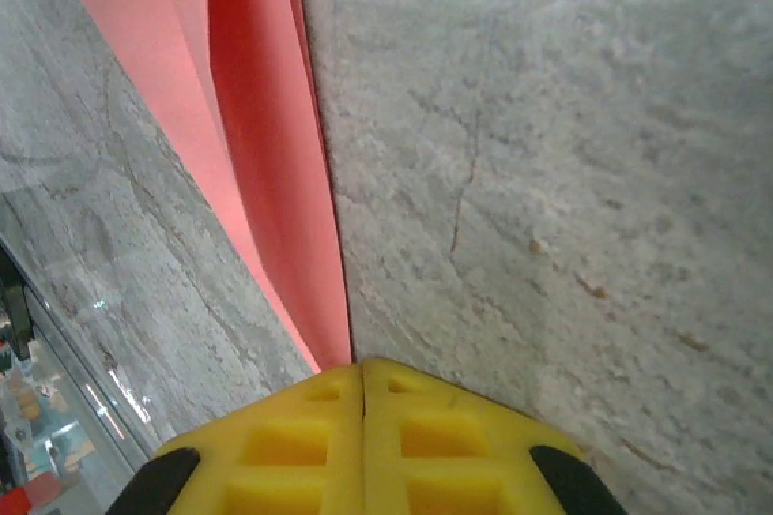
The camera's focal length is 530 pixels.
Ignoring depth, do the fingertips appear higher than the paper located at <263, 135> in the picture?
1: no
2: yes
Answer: 1
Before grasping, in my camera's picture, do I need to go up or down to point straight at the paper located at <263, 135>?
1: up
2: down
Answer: 1
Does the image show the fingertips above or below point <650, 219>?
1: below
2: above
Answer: 1
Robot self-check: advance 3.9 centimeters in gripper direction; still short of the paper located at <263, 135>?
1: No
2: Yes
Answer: 1
